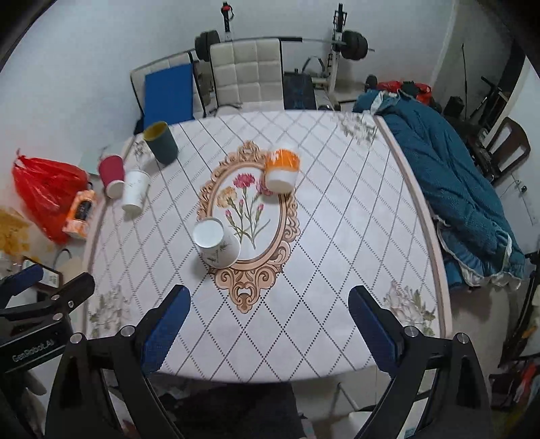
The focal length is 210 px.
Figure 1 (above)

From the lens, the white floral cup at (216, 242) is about 318 mm away.
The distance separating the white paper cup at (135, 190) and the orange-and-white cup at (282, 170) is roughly 344 mm.
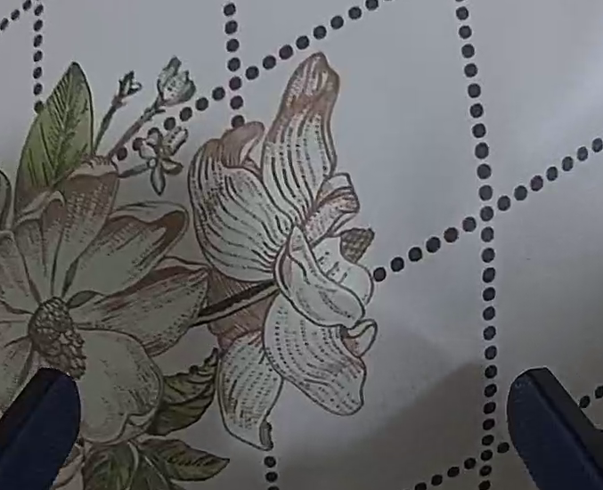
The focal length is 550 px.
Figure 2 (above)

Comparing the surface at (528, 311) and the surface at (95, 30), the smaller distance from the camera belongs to the surface at (528, 311).
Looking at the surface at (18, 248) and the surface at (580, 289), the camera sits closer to the surface at (580, 289).
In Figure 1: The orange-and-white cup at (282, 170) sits 404 mm from the camera.
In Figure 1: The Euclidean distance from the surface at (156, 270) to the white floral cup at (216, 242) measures 182 mm.
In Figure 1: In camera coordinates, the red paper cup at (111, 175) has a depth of 439 mm.
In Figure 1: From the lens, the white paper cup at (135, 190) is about 419 mm away.
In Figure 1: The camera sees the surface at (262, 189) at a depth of 460 mm.
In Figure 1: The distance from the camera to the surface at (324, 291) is 361 mm.
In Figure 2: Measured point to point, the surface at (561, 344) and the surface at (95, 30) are 170 mm apart.
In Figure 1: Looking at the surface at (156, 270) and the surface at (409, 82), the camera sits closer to the surface at (156, 270).
